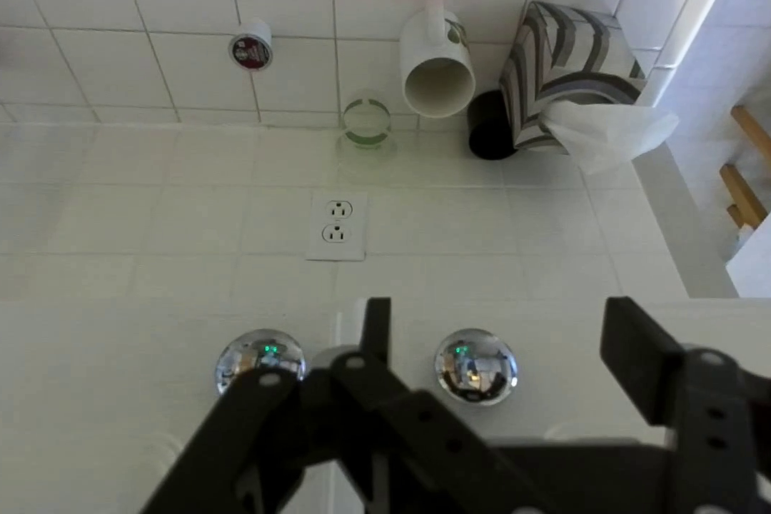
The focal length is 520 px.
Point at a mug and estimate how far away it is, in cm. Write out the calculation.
Pixel: (434, 53)
Edges: (399, 65), (469, 53)
Apparent span = √((469 - 399)² + (65 - 53)²) = 71 px
Real span ≈ 7.7 cm
Depth = focal length · real span / apparent span = 520 · 7.7 / 71 = 56.4 cm
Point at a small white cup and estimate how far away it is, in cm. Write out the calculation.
Pixel: (252, 46)
Edges: (229, 44), (271, 44)
Apparent span = 271 - 229 = 42 px
Real span ≈ 4.7 cm
Depth = focal length · real span / apparent span = 520 · 4.7 / 42 = 58.2 cm
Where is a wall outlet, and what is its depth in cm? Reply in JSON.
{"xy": [337, 228], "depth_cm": 64.1}
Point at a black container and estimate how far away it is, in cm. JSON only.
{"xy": [490, 128], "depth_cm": 68.0}
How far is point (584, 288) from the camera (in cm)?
60.4
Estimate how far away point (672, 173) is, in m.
0.737
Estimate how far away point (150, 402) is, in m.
0.192
